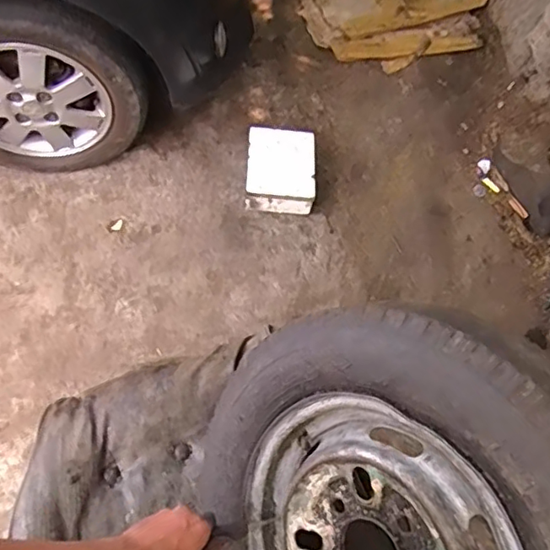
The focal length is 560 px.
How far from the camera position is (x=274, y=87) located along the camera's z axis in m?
1.849

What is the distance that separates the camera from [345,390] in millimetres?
572

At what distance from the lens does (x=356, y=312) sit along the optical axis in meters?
0.573

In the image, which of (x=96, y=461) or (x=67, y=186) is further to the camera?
(x=67, y=186)

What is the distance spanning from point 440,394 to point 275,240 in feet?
3.705

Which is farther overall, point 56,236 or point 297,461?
point 56,236

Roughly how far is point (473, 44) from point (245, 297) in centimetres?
125.7

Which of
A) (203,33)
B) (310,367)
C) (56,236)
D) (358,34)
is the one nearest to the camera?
(310,367)

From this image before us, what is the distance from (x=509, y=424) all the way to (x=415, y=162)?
1418 millimetres

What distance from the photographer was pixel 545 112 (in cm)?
179.6

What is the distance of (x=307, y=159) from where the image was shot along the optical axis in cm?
157.5

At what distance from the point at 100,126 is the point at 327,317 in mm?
1175

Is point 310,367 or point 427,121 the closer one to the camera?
point 310,367

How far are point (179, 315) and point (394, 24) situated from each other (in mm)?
1304

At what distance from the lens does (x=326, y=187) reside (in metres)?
1.679

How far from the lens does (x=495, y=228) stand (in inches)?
66.46

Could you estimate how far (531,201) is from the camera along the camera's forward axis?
166.2 centimetres

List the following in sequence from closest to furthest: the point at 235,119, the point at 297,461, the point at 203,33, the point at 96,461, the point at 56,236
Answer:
the point at 297,461, the point at 96,461, the point at 203,33, the point at 56,236, the point at 235,119

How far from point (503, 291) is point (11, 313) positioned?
4.410 ft

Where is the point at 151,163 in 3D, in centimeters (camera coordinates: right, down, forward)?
(-36.5, -33.1, 167.3)

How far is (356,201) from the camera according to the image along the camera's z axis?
1.676m

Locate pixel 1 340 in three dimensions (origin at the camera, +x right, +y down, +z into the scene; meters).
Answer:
(-0.687, 0.164, 1.426)

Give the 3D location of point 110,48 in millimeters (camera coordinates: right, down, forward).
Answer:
(-378, -523, 1305)
